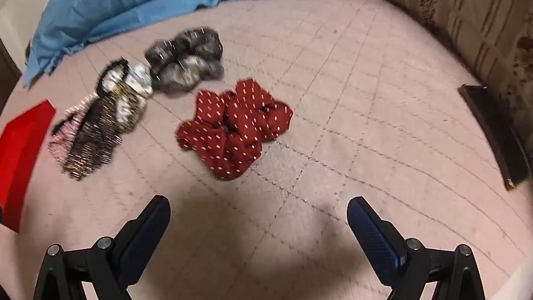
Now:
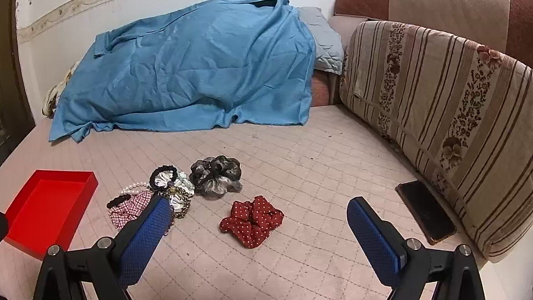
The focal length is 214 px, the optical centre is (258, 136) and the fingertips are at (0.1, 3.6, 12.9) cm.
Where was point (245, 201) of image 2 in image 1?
[224, 91]
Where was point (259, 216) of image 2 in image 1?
[241, 115]
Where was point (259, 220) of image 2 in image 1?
[239, 123]
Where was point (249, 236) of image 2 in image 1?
[222, 155]
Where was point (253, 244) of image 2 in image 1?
[231, 171]
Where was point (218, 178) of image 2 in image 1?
[183, 59]
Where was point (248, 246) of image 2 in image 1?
[222, 176]
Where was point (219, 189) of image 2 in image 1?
[186, 78]
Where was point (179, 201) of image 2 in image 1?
[125, 106]
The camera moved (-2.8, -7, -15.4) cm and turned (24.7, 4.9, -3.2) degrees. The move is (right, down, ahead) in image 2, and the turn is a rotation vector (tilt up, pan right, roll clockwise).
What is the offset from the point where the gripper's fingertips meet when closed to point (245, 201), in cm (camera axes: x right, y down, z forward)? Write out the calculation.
Match in image 1: (224, 91)
Lens distortion: small
Without the rotation = (224, 91) rotated by (-24.7, -4.9, 3.2) degrees = (205, 182)
Shift in x = 205 − 245 = -40 px
Pixels from centre = 205 − 258 = -53 px
Depth = (focal length × move right − pixels from centre × move ahead) ÷ shift = (214 × (-2.8) − (-53) × (-15.4)) ÷ (-40) = (-599.2 − 816.2) ÷ (-40) = -1415.4 ÷ (-40) = 35.4 cm
Right of the camera ≈ -2.3 cm
Down from the camera ≈ 11.2 cm
From the fingertips = (right, down, depth) − fingertips = (-2.3, 11.2, 35.4) − (0.1, 3.6, 12.9) = (-2.4, 7.6, 22.5) cm
If I closed now, would that point be between the fingertips? no
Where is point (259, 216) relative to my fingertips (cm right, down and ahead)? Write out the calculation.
Match in image 1: (241, 115)
Lens distortion: small
Without the rotation = (241, 115) rotated by (-24.7, -4.9, 3.2) degrees = (219, 209)
Shift in x = 219 − 259 = -40 px
Pixels from centre = 219 − 258 = -39 px
Depth = (focal length × move right − pixels from centre × move ahead) ÷ shift = (214 × (-2.8) − (-39) × (-15.4)) ÷ (-40) = (-599.2 − 600.6) ÷ (-40) = -1199.8 ÷ (-40) = 30.0 cm
Right of the camera ≈ 0.1 cm
Down from the camera ≈ 11.9 cm
From the fingertips = (right, down, depth) − fingertips = (0.1, 11.9, 30.0) − (0.1, 3.6, 12.9) = (0.0, 8.3, 17.1) cm
If I closed now, would that point be between the fingertips? no
